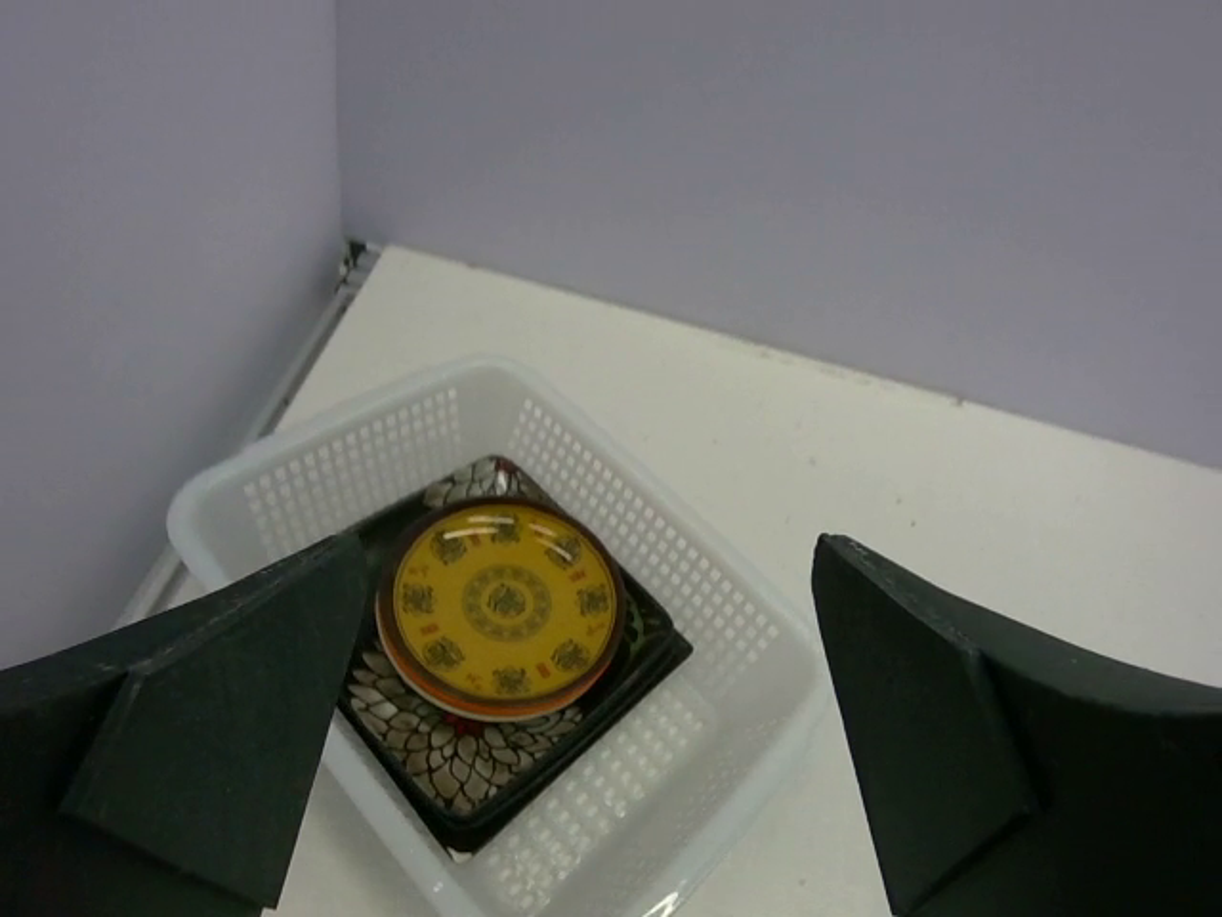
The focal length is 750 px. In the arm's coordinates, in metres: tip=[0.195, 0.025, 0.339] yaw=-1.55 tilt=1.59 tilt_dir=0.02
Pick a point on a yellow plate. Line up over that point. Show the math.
Yellow plate: at (501, 604)
Where the gripper would land: (467, 893)
Gap right in the image ≈ -0.001 m
Gap up in the image ≈ 0.149 m
Image right, in the arm's axes = (cos(yaw), sin(yaw)) = (cos(-1.55), sin(-1.55)) = (0.021, -1.000)
Image up, in the arm's axes = (-sin(yaw), cos(yaw)) = (1.000, 0.021)
Move = gap right · image right + gap up · image up = -0.001 · (0.021, -1.000) + 0.149 · (1.000, 0.021) = (0.149, 0.004) m
Target = tip + move = (0.195, 0.025) + (0.149, 0.004) = (0.344, 0.029) m
Distance to move = √(0.149² + 0.004²) = 0.149 m
Lined up before the move (within 0.02 m)? 0.149 ≥ 0.02, so no
